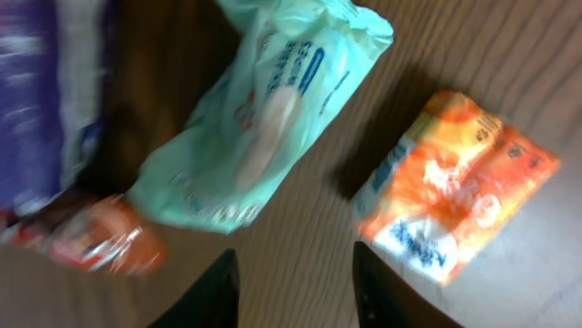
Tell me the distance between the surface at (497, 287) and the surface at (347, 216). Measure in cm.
9.9 centimeters.
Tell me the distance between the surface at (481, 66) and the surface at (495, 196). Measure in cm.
6.2 centimeters.
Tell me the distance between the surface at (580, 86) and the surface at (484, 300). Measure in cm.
12.4 centimeters.
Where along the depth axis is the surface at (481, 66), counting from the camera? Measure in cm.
13.7 centimeters.
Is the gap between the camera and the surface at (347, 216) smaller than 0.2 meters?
Yes.
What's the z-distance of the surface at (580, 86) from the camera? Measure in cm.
13.6 centimeters.
